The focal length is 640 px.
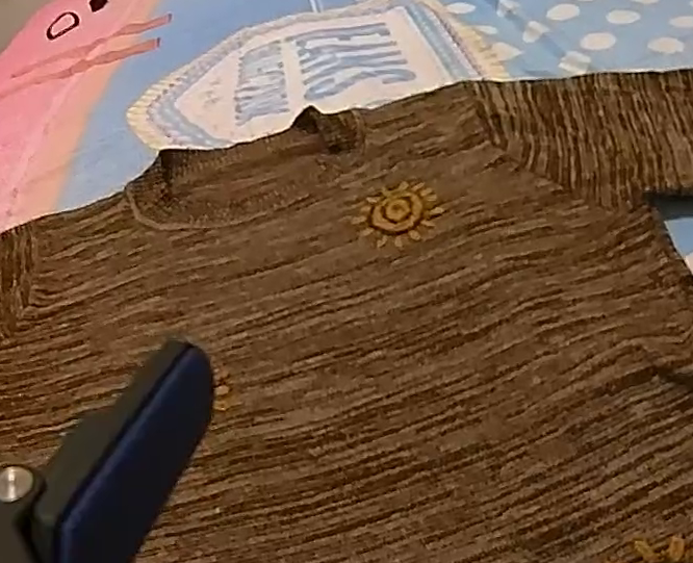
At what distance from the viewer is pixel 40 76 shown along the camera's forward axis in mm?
776

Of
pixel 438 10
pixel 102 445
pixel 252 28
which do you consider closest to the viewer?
pixel 102 445

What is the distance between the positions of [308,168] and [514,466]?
0.853 feet

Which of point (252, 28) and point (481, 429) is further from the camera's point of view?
point (252, 28)

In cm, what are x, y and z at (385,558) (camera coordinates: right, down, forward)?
(1.0, 10.2, 21.9)

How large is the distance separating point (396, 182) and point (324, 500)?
20.5 cm

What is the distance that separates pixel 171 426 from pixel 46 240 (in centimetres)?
39.0

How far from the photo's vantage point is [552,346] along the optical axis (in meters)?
0.259

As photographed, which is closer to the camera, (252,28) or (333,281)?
(333,281)

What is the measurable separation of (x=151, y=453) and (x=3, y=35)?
8.257 ft

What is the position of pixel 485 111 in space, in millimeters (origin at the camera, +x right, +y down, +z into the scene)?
(90, -110, 399)

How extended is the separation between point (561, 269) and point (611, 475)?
0.111 m

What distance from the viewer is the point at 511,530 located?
0.213m

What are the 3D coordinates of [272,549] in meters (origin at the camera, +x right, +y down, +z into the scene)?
(-0.032, 0.104, 0.231)

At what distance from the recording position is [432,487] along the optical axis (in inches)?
9.19

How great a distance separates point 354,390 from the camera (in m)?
0.276

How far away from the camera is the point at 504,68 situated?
47.6 cm

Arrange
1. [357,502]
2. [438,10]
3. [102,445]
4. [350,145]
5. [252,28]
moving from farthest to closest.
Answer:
[252,28], [438,10], [350,145], [357,502], [102,445]

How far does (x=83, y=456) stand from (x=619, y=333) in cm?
22.3

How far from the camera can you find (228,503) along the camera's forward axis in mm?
249

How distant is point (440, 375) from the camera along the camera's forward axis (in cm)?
27.1

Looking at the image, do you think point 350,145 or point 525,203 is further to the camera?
point 350,145

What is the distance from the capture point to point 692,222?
29.4 cm
